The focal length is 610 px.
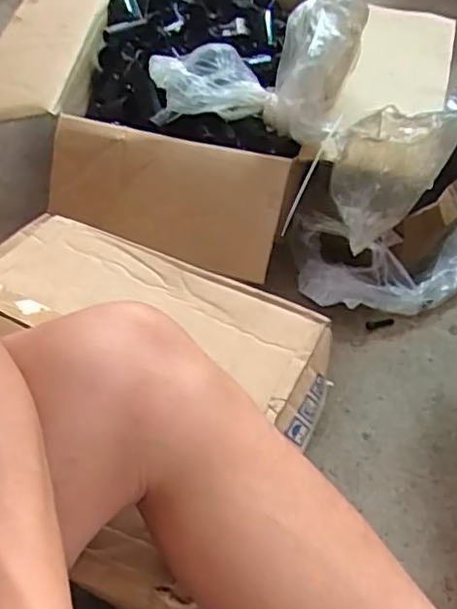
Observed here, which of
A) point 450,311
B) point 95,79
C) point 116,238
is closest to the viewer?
point 116,238

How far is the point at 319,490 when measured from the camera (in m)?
0.40

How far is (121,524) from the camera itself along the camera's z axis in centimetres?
44.1

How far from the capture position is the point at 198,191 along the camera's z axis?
67.5 centimetres

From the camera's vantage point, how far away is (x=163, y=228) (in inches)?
27.27

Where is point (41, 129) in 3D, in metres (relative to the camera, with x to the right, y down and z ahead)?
(-0.271, -0.251, 0.899)

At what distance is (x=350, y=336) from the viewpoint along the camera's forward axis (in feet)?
2.21

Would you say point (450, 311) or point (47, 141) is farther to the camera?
point (47, 141)

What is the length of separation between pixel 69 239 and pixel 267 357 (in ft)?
0.81

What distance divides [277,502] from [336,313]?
34.3cm

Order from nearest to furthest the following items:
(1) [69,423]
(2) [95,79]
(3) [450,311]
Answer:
(1) [69,423] → (3) [450,311] → (2) [95,79]

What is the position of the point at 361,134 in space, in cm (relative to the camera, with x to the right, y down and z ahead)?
(12.0, -15.3, 57.3)

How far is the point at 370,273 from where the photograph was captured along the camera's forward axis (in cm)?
67.4

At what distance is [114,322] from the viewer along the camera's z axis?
379 millimetres

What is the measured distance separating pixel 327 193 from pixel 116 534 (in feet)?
1.33

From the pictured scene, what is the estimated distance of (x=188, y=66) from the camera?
2.335ft

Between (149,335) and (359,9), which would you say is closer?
(149,335)

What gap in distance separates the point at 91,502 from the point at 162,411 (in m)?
0.07

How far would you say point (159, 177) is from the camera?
0.68m

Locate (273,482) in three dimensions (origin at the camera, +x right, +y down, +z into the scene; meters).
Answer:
(0.028, 0.114, 0.383)

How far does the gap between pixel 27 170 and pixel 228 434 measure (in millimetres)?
644

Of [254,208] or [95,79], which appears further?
[95,79]

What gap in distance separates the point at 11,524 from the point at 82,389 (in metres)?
0.09
